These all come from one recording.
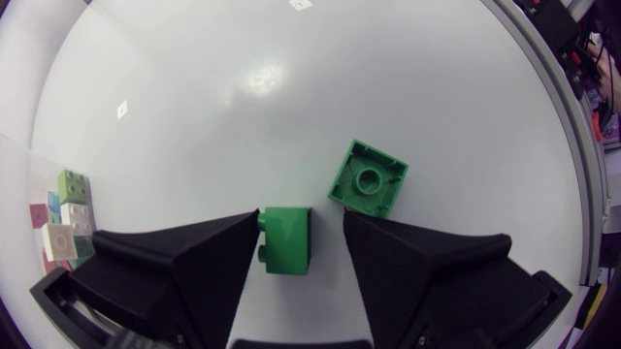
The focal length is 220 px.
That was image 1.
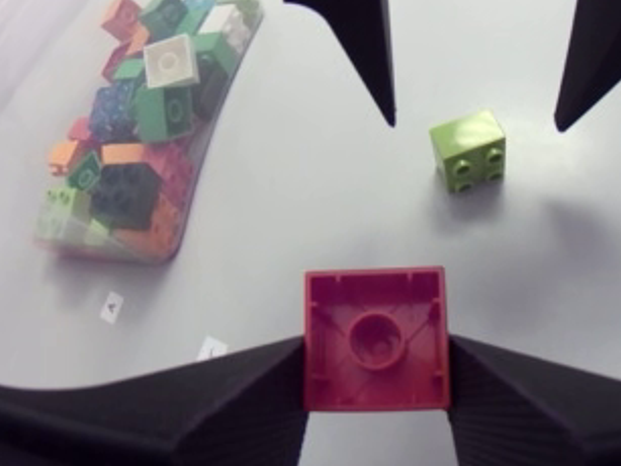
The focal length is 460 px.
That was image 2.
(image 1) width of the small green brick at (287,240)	2.2 centimeters
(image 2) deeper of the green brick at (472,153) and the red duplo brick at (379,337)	The green brick
